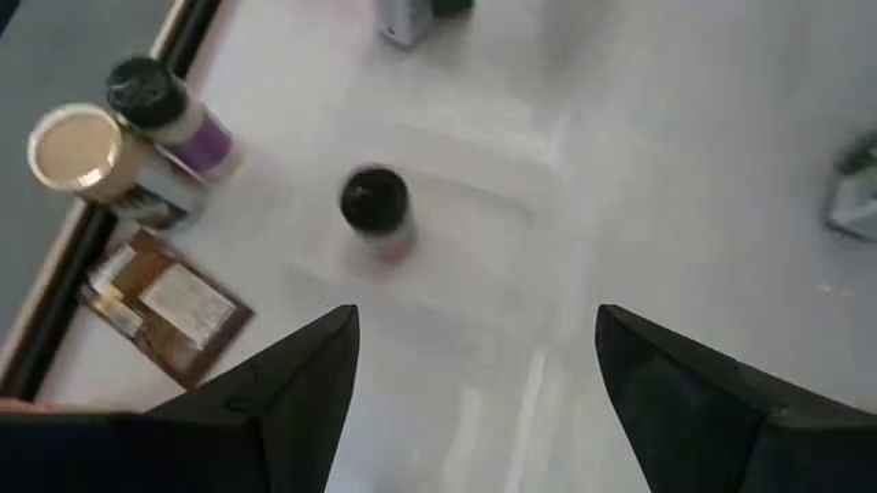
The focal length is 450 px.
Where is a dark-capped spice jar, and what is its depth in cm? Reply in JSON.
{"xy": [373, 200], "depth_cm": 27.7}
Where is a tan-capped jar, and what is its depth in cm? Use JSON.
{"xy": [82, 148], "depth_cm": 28.2}
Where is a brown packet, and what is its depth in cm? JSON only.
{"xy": [166, 308], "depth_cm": 35.7}
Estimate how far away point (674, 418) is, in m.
0.08
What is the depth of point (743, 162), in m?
0.40
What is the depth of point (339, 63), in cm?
42.3
